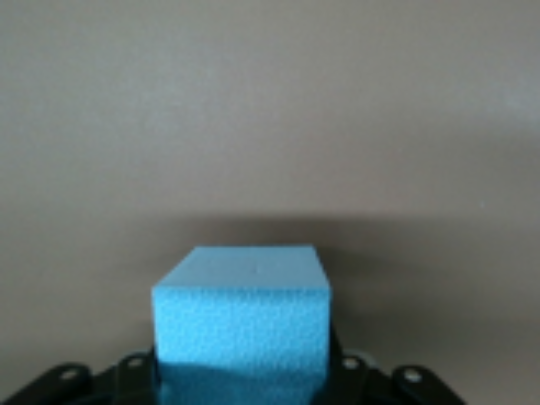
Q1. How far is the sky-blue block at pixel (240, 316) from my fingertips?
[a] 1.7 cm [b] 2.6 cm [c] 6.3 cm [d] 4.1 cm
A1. [c] 6.3 cm

